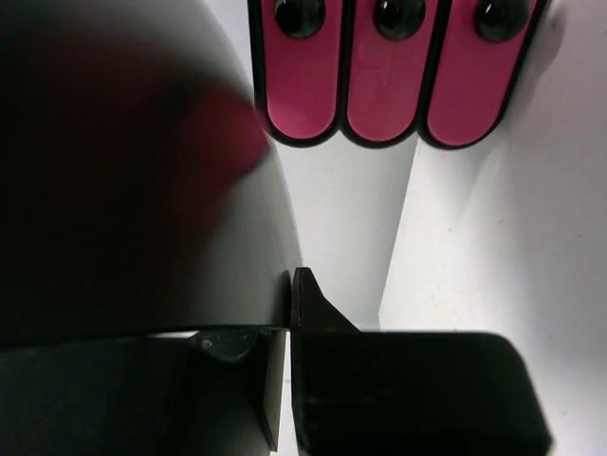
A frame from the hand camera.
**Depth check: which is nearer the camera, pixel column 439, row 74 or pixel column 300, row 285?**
pixel column 300, row 285

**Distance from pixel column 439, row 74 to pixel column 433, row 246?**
roughly 8.8 inches

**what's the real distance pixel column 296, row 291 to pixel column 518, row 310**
roughly 8.1 inches

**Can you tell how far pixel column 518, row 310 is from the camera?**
roughly 9.8 inches

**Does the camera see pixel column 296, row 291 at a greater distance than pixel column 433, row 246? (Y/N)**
N

